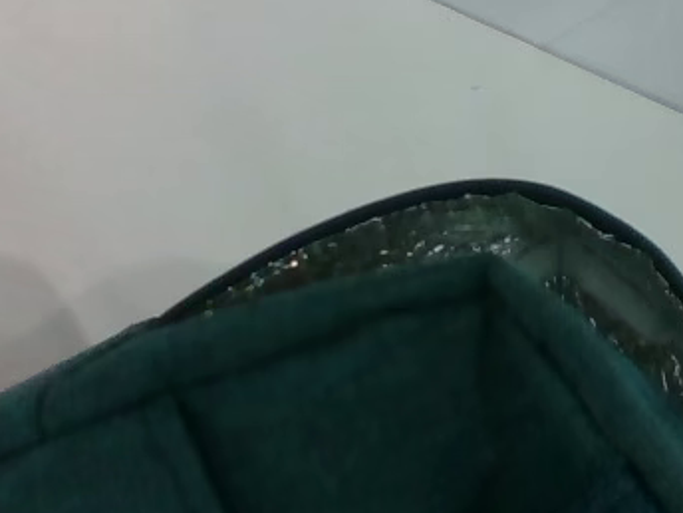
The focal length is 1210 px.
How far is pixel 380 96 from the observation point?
55.5 centimetres

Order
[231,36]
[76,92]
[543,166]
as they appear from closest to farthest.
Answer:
[76,92] < [231,36] < [543,166]

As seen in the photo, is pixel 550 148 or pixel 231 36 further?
pixel 550 148

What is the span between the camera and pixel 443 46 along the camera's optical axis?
61.5 cm

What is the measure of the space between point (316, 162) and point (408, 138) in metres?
0.076

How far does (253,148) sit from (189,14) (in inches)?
2.18

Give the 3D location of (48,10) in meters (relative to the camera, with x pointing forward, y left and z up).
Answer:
(0.412, 0.096, 0.081)

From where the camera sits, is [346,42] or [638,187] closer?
[346,42]

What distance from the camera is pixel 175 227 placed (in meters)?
0.418

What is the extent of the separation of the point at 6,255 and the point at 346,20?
24.3 cm

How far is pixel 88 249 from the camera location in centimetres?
38.4

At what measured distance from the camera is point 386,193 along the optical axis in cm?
52.9

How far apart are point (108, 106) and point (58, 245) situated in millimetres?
62

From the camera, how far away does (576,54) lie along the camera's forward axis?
0.721m

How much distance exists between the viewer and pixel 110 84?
420mm

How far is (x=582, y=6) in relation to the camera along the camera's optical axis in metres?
0.667

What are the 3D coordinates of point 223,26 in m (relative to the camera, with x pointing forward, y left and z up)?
(0.483, 0.046, 0.090)

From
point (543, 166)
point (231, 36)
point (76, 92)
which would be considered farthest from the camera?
point (543, 166)

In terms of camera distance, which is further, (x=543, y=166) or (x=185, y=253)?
(x=543, y=166)

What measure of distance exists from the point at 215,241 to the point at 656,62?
1.406 ft

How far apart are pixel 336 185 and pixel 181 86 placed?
3.26 inches

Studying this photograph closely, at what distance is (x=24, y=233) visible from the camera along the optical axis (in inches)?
14.43

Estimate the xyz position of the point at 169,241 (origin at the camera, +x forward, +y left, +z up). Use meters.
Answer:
(0.414, 0.057, 0.005)
